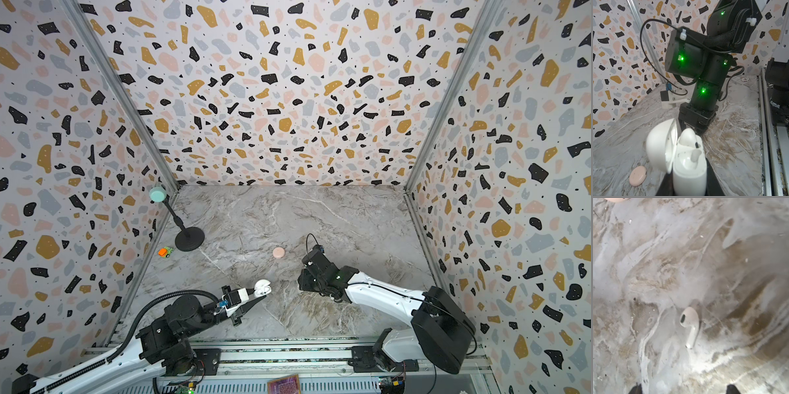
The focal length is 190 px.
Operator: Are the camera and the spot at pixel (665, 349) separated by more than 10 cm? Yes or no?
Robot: Yes.
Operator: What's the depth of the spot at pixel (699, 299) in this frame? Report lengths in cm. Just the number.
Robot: 16.0
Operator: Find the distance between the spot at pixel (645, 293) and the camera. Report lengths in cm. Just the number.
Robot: 18.0
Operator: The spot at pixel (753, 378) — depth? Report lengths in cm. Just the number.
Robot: 14.7
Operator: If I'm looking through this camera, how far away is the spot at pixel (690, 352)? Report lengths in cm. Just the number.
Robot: 16.6
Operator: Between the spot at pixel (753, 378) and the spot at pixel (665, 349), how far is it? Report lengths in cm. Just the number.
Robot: 7.6
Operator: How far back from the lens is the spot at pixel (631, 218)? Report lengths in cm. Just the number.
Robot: 18.2
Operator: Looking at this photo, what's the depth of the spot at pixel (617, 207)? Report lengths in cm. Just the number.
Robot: 18.7
